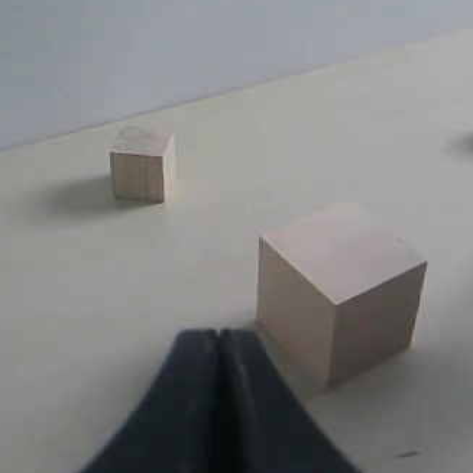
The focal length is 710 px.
Does the smaller pale wood cube at x=141, y=152 surpass 80 millimetres in width? Format: JSON

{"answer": false}

Would you mind estimating how wide the mid-size pale cube at x=340, y=282 is in mm? No need to be exact. Format: JSON

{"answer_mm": 120}

From where this photo was taken, how far away is the smaller pale wood cube at x=141, y=152 in mm? No need to be exact. Format: JSON

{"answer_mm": 633}

